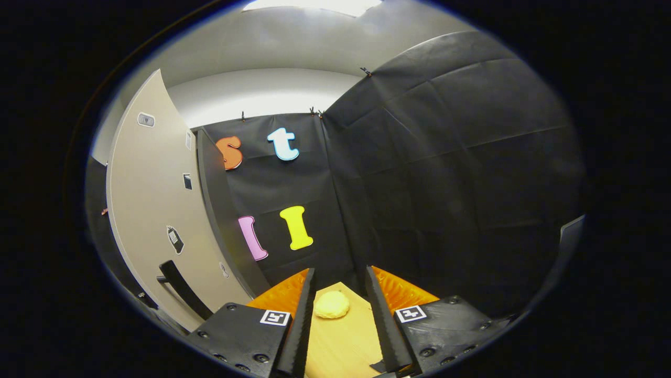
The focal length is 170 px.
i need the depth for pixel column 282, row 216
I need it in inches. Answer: Depth: 36.3 inches.
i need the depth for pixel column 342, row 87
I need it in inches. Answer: Depth: 57.6 inches.
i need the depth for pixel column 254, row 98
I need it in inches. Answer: Depth: 39.7 inches.
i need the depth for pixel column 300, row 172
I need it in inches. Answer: Depth: 40.7 inches.
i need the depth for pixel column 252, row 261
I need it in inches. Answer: Depth: 22.0 inches.
